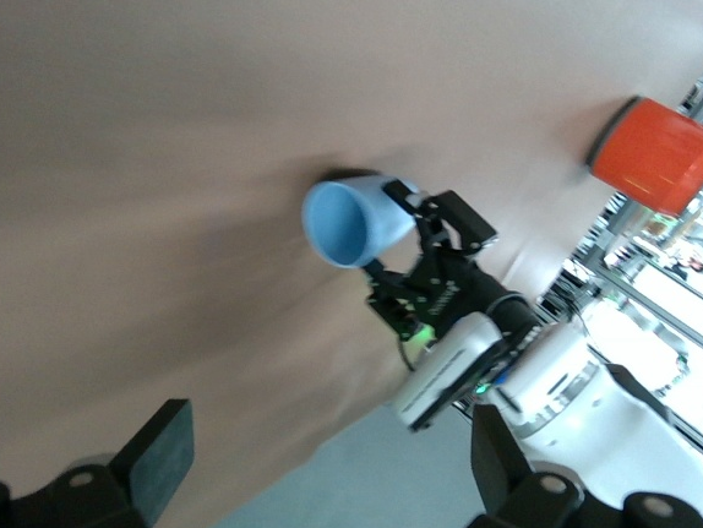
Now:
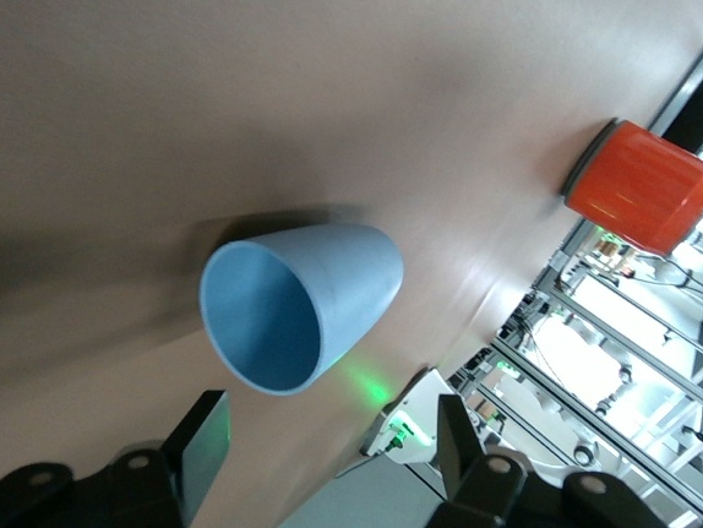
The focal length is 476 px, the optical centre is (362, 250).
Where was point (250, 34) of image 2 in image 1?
[345, 47]
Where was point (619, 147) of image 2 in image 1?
[637, 121]
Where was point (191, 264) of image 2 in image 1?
[307, 173]
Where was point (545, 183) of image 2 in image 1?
[568, 152]
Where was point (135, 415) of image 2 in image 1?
[268, 271]
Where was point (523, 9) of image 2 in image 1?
[516, 17]
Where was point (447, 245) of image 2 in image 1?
[474, 194]
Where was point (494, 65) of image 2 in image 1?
[497, 56]
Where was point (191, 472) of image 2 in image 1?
on the gripper
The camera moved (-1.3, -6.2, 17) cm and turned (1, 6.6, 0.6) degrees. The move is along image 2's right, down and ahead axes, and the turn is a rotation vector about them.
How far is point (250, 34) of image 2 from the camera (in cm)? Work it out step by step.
Same point in image 1: (345, 47)
Lens distortion: small
Without the rotation = (345, 47) rotated by (-1, -6.6, -0.6) degrees = (288, 55)
Shift in x = 288 − 250 = 38 px
Pixels from centre = 288 − 362 = -74 px
Depth = (focal length × move right − pixels from centre × move ahead) ÷ shift = (476 × (-1.3) − (-74) × 17) ÷ 38 = (-618.8 − (-1258)) ÷ 38 = 639.2 ÷ 38 = 16.8 cm
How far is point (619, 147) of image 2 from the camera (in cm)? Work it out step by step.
Same point in image 1: (637, 121)
Lens distortion: small
Without the rotation = (637, 121) rotated by (-1, -6.6, -0.6) degrees = (566, 134)
Shift in x = 566 − 619 = -53 px
Pixels from centre = 566 − 362 = 204 px
Depth = (focal length × move right − pixels from centre × move ahead) ÷ shift = (476 × (-1.3) − 204 × 17) ÷ (-53) = (-618.8 − 3468) ÷ (-53) = -4086.8 ÷ (-53) = 77.1 cm
